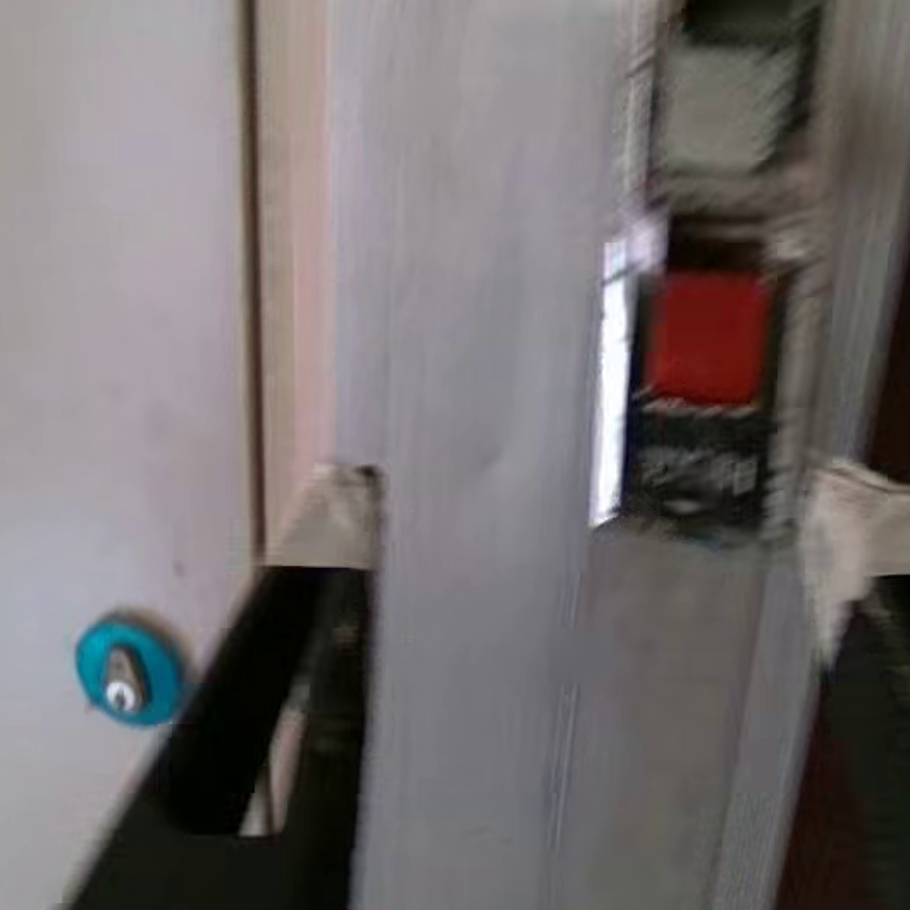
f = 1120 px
Side to side, the width of the red latch is about 1.5 cm.
